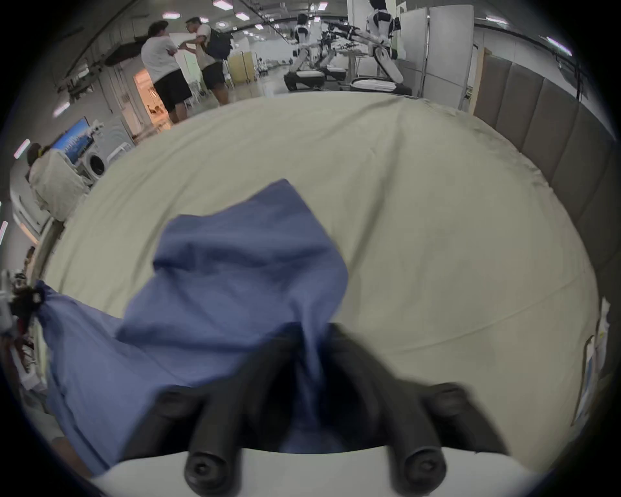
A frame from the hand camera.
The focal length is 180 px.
closer to camera: point (459, 162) or point (181, 238)? Reply in plain English.
Looks like point (181, 238).

Estimate, in the real 3D scene, the distance from point (331, 174) to point (185, 345). [centimetres] Reply in plain English.
19.7 centimeters

Is the separation between point (331, 174) and the camera under 10 centimeters? Write 1 for yes and 0 for no.
0

Estimate, in the real 3D scene, the distance from point (181, 238) to point (459, 162). [centimetres] Reply in plain English.
approx 35.9 centimeters

Point (373, 274) is how far from the camera? [centimetres] Reply in plain English.
Roughly 12.2 centimeters from the viewpoint.

Point (373, 274) to point (401, 182), how far? [centimetres] Reply in plain English.
approx 11.7 centimeters

Of point (364, 279) and point (185, 345), which lies nearer to the camera? Reply in plain English.
Pretty sure it's point (185, 345).

How far from the camera would you say point (401, 182) is? [centimetres] Reply in plain English.
17.4 centimeters from the camera.

